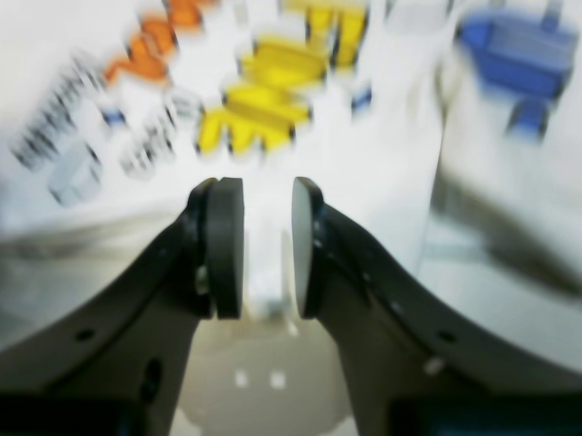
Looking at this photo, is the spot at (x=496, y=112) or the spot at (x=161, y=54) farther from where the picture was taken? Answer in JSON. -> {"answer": "spot at (x=161, y=54)"}
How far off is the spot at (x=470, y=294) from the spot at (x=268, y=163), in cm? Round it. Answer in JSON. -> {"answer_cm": 14}
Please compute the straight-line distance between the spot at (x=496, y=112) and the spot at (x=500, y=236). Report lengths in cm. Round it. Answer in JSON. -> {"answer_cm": 7}
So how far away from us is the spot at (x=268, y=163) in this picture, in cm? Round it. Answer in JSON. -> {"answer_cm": 21}
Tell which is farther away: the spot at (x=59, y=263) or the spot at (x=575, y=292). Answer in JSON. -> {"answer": "spot at (x=59, y=263)"}
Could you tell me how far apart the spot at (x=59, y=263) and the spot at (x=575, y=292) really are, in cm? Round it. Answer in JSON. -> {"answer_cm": 32}
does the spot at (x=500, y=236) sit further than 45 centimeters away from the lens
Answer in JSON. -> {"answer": false}
